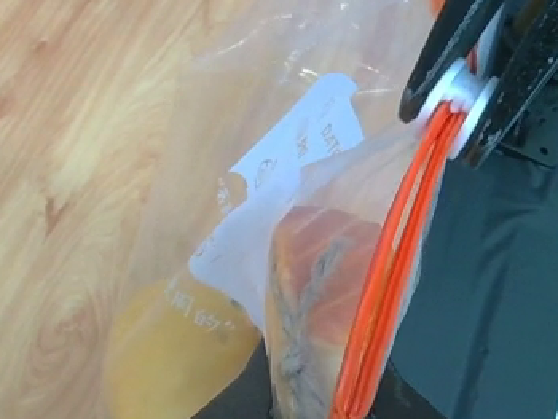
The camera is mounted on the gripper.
Operator: whats closer to the camera point (56, 397) or point (507, 274)
Robot: point (56, 397)
Operator: Verify: point (289, 311) has smaller depth from the camera than point (10, 276). Return a boolean.
Robot: True
Operator: So how far away from us is point (62, 187) in this picture in m? Digits only.
Robot: 0.372
Operator: How far away from the viewer does point (136, 46) sit in m? Digits only.
Robot: 0.416
Operator: Not the pixel distance, the real one: how far is point (62, 187) from point (289, 311) in m? Digits only.
Robot: 0.304
Operator: i need the depth for point (206, 196)
Give it in m. Digits only.
Robot: 0.381
Operator: How far from point (206, 196) is point (136, 46) in m? Digits only.
Robot: 0.113
